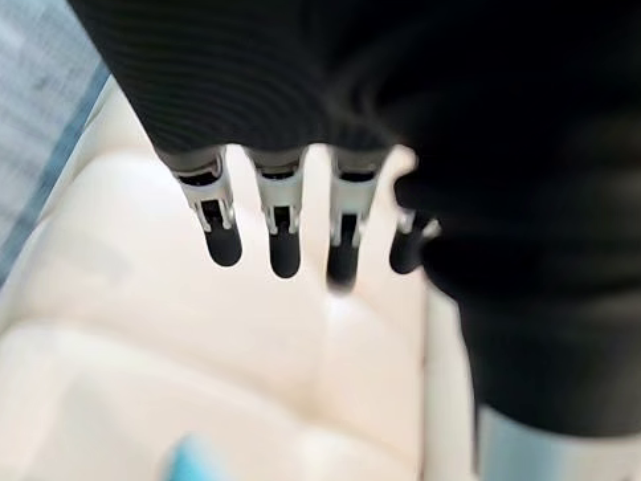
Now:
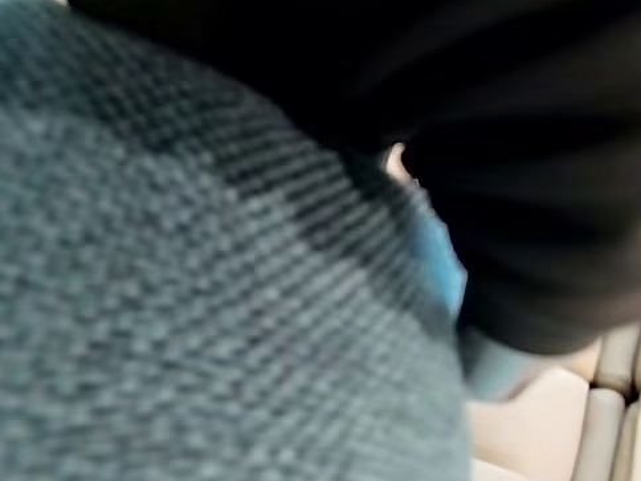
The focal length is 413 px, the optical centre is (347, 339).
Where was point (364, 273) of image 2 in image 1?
out of view
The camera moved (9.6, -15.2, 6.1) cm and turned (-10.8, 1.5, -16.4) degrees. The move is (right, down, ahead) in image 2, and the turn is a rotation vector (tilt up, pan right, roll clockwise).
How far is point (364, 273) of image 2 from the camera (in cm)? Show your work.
Same point in image 1: out of view, so can't triangulate
Depth by eye ≈ 7.6 cm
